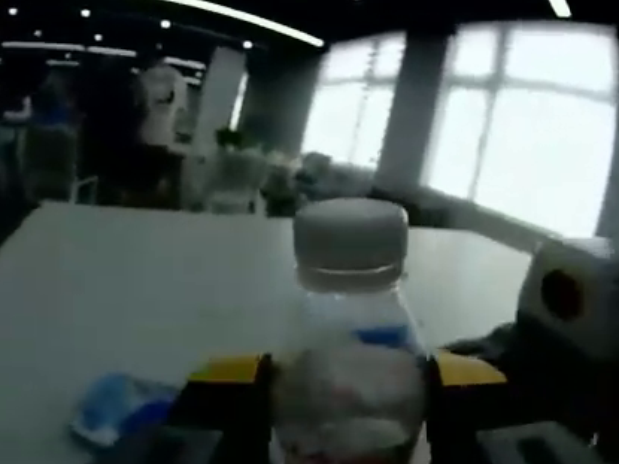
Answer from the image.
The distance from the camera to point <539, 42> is 1771 mm.
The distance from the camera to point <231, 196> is 2279 mm.
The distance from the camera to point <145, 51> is 4453 mm.
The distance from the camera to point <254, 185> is 2329 mm.
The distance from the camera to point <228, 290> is 607 mm.
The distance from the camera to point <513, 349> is 141 mm.
